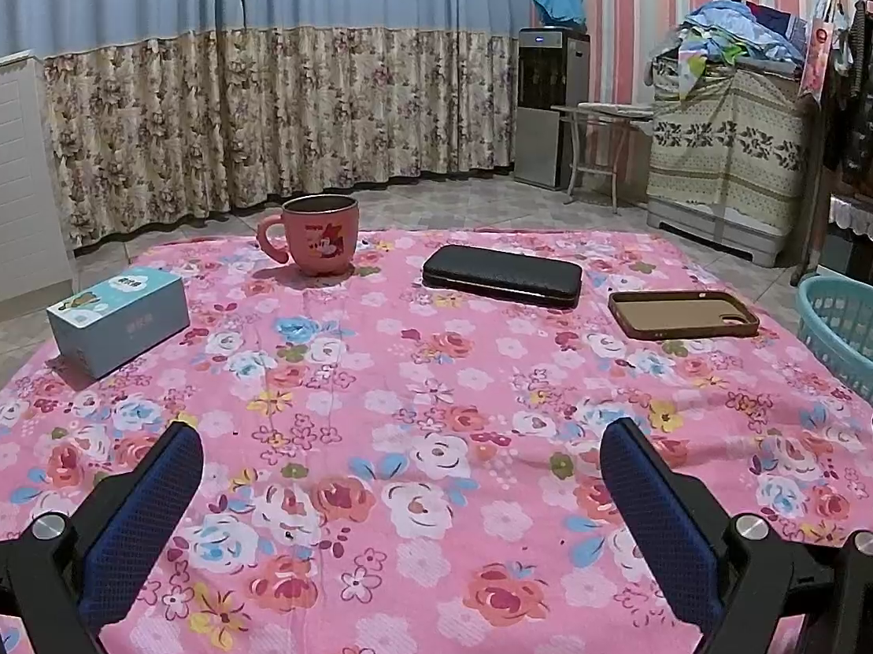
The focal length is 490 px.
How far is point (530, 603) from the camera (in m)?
0.168
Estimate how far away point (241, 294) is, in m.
0.456
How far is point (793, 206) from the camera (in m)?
1.628
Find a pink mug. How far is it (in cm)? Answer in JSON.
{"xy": [321, 223], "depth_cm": 46.3}
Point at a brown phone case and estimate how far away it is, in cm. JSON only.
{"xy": [658, 312], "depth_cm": 40.4}
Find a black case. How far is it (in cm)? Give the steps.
Position in the image: (479, 270)
Endpoints: (425, 263), (580, 287)
Span in pixels = √((580 - 425)² + (287 - 263)²) = 157 px
True span ≈ 15.2 cm
Depth = focal length × true span / span in pixels = 490 × 15.2 / 157 = 47.4 cm
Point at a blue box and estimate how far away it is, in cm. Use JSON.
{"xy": [133, 309], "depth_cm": 34.2}
